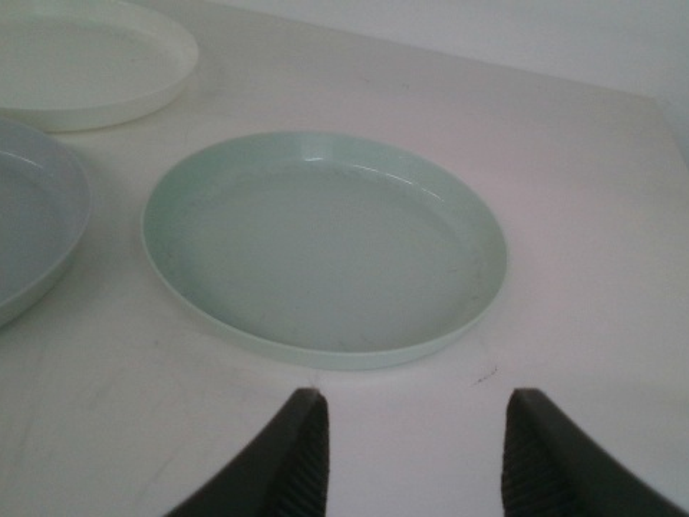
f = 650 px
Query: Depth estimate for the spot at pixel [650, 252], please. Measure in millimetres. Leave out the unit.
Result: 398
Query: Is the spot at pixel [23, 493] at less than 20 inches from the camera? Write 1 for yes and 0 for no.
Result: 1
